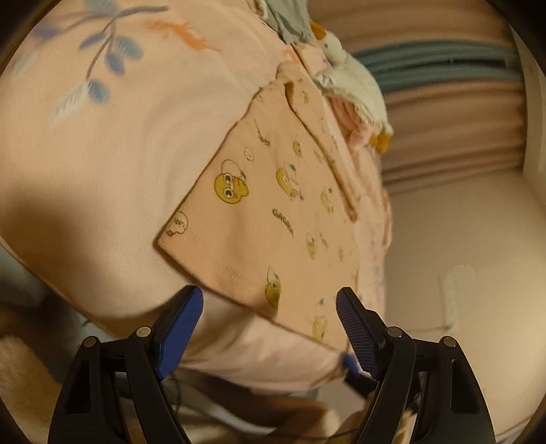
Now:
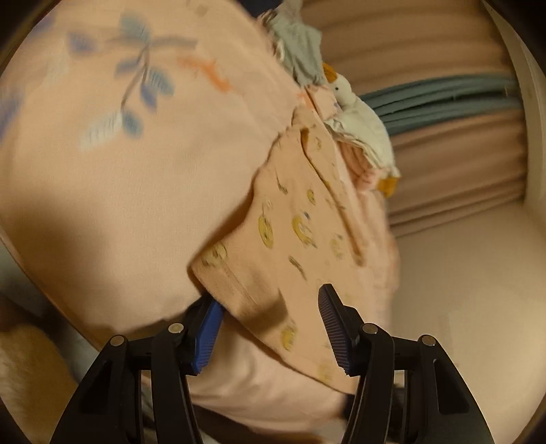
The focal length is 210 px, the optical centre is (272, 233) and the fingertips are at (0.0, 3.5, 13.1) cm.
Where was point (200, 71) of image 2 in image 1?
[171, 33]
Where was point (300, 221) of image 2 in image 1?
[285, 173]
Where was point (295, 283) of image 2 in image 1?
[281, 238]
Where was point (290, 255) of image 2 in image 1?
[274, 208]
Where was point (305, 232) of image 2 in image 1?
[291, 184]
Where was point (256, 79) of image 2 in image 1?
[235, 36]
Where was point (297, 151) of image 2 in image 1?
[281, 104]
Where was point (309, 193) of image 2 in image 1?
[295, 145]
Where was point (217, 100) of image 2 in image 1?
[190, 58]
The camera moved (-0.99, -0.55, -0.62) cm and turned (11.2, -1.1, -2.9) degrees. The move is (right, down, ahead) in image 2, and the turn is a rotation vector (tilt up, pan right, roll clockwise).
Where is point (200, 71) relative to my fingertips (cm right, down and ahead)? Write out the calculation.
Same point in image 1: (171, 33)
Lens distortion: too large to triangulate
Estimated depth ≈ 13.3 cm
Right of the camera ≈ -6.2 cm
Down from the camera ≈ -14.0 cm
Offset = (right, down, depth) - fingertips = (-6.2, -14.0, 13.3) - (0.0, 3.5, 13.1) = (-6.2, -17.5, 0.2) cm
Is that point where the fingertips would close? no
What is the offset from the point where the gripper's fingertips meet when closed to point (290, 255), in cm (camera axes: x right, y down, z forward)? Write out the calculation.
Same point in image 1: (274, 208)
Lens distortion: small
Without the rotation = (274, 208) rotated by (-11.2, 1.1, 2.9) degrees = (278, 249)
Parallax in x = 278 - 290 = -12 px
Pixels from centre = 278 - 272 = 6 px
Depth = (focal length * move right - pixels from centre * move ahead) / parallax = (210 * (-0.99) - 6 * (-0.62)) / (-12) = (-207.9 - (-3.72)) / (-12) = -204.18 / (-12) = 17.0 cm
Right of the camera = (x - centre x) * depth / focal length = (290 - 272) * 17.0 / 210 = 1.5 cm
Down from the camera = (y - centre y) * depth / focal length = (255 - 233) * 17.0 / 210 = 1.8 cm
Offset = (right, down, depth) - fingertips = (1.5, 1.8, 17.0) - (0.0, 3.5, 13.1) = (1.5, -1.7, 3.9) cm
Is that point where the fingertips would close? no
